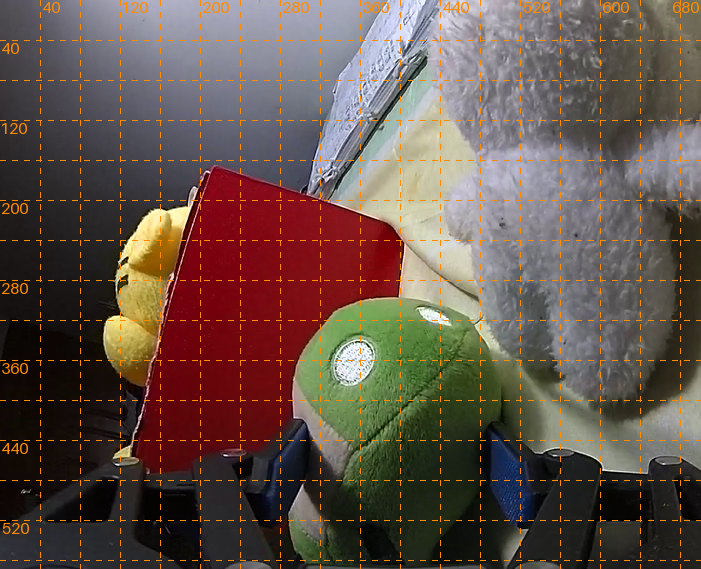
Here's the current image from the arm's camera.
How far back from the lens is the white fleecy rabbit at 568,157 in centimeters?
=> 10.5 cm
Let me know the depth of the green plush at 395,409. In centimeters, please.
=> 11.5 cm
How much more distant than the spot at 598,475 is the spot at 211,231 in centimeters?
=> 18.1 cm
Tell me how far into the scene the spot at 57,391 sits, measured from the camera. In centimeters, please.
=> 244.9 cm
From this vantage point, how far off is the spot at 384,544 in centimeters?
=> 11.3 cm
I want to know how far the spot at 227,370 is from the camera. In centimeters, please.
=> 23.9 cm
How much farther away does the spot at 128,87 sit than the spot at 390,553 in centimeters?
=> 62.4 cm
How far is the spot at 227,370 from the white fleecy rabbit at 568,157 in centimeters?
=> 18.9 cm
